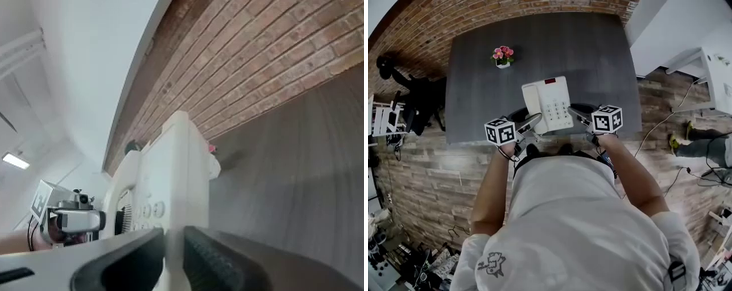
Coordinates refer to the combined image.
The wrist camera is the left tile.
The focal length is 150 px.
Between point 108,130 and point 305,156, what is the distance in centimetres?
172.1

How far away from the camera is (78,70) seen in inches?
44.99

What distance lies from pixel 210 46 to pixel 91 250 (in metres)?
0.791

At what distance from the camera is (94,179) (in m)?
4.182

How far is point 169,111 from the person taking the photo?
1073 millimetres

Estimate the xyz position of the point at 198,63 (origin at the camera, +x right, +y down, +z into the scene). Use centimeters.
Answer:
(8.4, -42.3, 72.4)

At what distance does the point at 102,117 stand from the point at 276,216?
1680 mm

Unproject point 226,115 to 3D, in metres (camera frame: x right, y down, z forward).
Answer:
(0.253, -0.172, 0.829)

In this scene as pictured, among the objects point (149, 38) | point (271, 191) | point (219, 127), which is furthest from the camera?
point (219, 127)

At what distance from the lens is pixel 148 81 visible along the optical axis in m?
1.003

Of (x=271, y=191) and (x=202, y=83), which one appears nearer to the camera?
(x=271, y=191)

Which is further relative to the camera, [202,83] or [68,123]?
[68,123]

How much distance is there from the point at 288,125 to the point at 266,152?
0.132 meters

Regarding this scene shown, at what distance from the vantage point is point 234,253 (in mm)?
61

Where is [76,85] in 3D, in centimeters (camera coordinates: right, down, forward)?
(-113.5, -67.2, 136.6)

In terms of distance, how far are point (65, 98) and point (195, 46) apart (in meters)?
2.178

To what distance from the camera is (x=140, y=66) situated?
0.937 m

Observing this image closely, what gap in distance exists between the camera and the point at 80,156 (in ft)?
13.619

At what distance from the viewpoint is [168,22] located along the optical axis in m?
0.643

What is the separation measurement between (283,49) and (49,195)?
81.4 centimetres

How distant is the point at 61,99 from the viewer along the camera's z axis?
2013 mm

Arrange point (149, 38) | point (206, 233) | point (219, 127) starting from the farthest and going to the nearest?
point (219, 127) → point (149, 38) → point (206, 233)

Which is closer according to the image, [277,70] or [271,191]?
[271,191]
